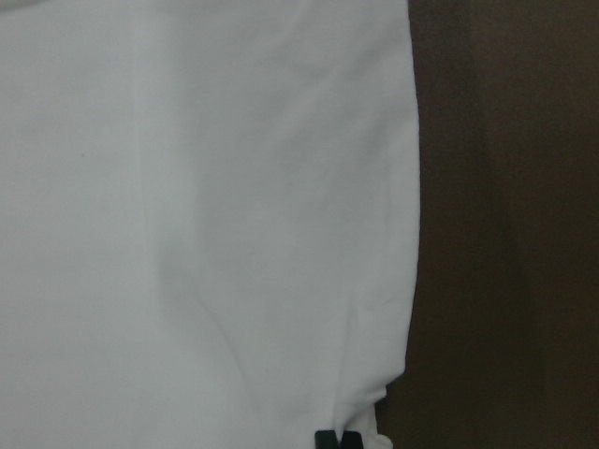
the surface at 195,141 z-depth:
19.6 centimetres
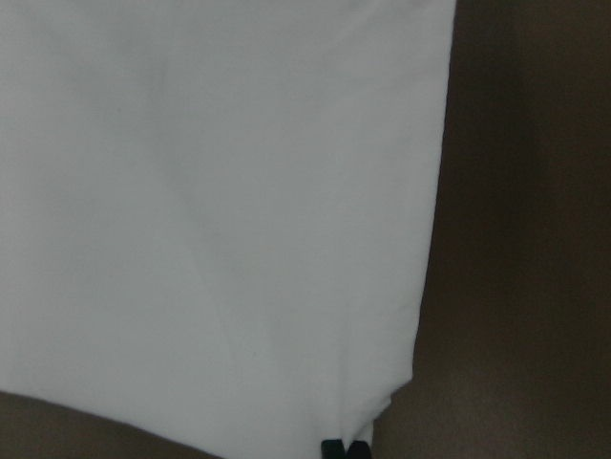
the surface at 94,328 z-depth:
22.3 centimetres
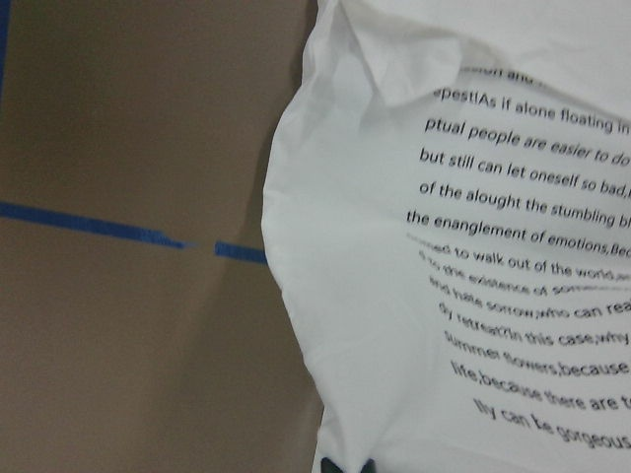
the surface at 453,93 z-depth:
29.0 centimetres
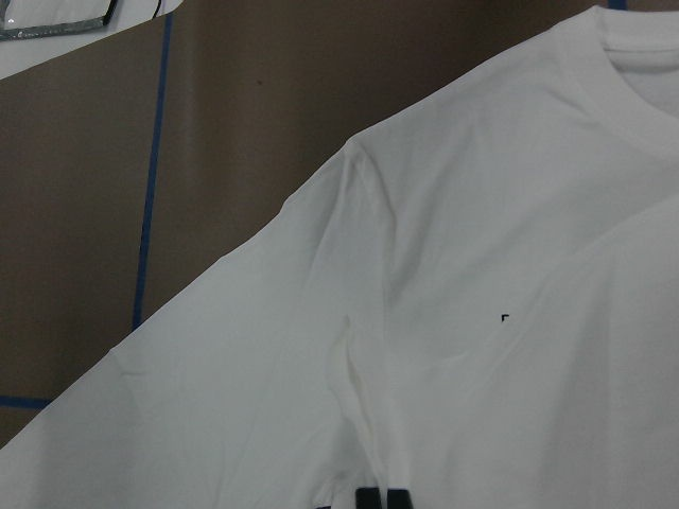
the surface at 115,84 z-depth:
52.3 centimetres
